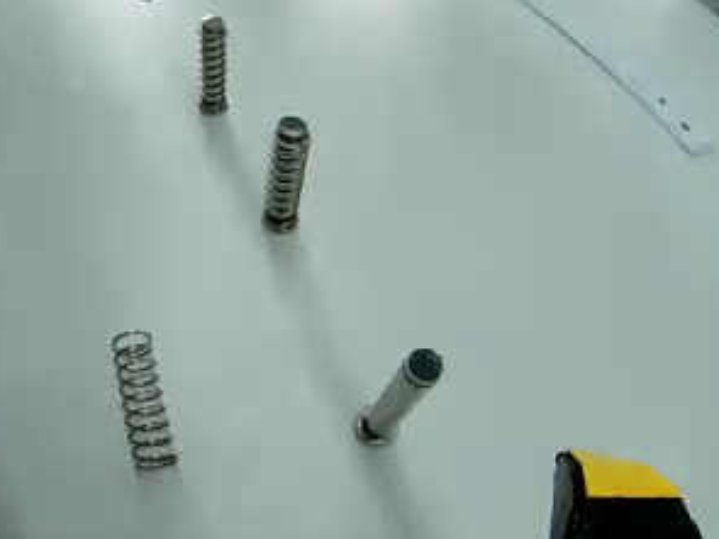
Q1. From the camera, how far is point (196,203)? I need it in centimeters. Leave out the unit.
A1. 23.7

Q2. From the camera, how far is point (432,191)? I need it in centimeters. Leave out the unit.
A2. 27.5

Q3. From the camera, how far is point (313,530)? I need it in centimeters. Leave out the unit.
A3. 16.7

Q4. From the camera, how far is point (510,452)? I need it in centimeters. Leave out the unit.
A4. 19.9

